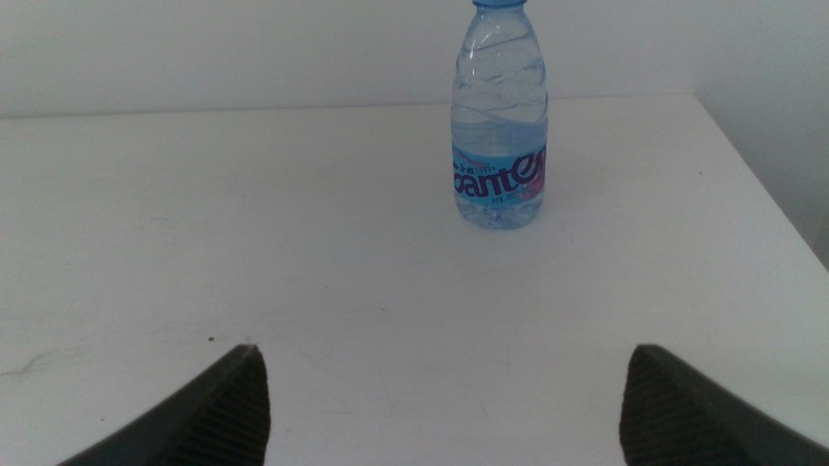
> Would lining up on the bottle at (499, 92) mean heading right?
yep
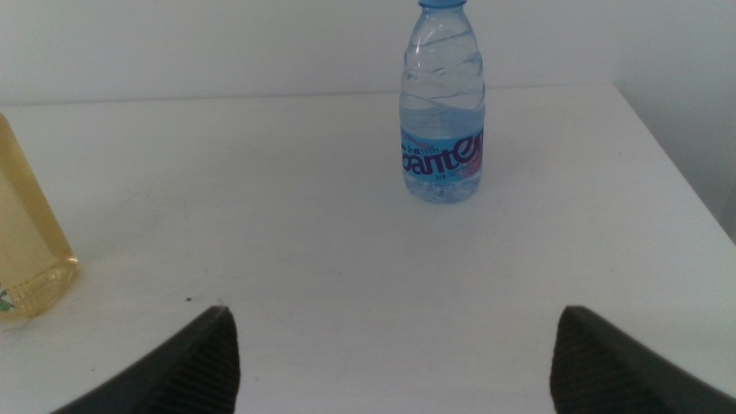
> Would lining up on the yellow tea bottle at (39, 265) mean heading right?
nope
